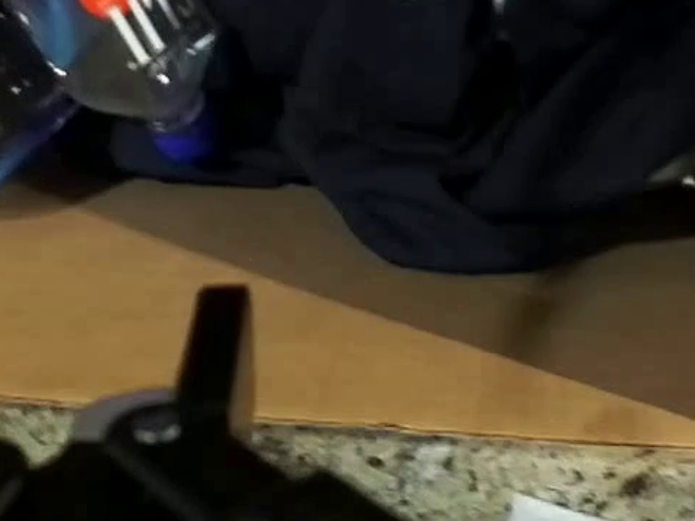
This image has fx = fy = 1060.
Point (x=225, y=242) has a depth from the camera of 46 cm.
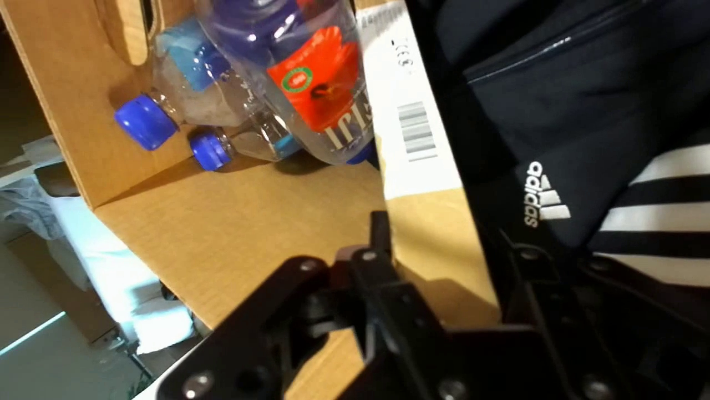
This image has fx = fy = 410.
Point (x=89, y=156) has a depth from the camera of 27 cm.
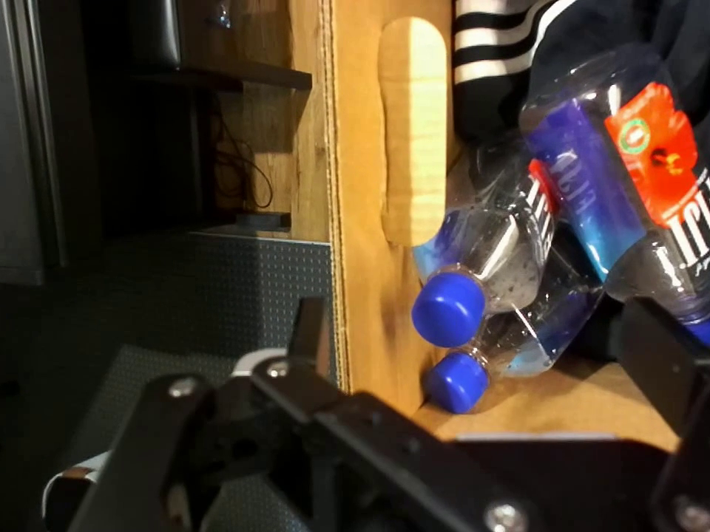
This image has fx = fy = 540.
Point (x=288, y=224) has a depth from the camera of 157 cm.
